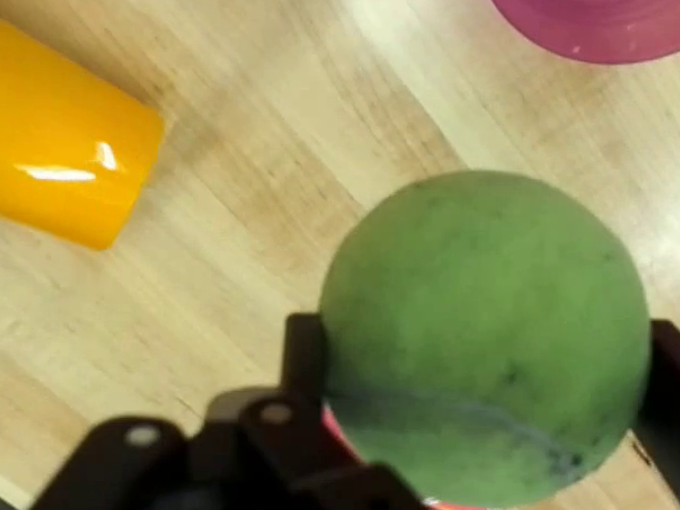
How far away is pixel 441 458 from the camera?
0.148 metres

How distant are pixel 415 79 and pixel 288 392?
0.257m

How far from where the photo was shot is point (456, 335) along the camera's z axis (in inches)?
5.63

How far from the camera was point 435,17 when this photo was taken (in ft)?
1.137

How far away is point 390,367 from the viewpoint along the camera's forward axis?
145 millimetres

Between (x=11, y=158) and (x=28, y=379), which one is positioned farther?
(x=28, y=379)

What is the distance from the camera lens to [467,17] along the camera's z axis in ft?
1.136

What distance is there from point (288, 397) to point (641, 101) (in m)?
0.296

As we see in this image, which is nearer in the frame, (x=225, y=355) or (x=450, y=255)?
(x=450, y=255)

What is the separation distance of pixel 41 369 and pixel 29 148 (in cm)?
18.2

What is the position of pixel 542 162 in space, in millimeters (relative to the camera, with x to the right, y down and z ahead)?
(95, -43, 382)

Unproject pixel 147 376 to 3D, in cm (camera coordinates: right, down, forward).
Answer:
(-10.7, 6.8, 45.1)

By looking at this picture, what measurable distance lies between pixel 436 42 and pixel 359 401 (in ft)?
0.778

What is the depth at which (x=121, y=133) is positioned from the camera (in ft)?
1.072

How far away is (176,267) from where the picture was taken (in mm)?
414

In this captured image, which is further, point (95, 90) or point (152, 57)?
point (152, 57)

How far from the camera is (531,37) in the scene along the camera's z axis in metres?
0.302
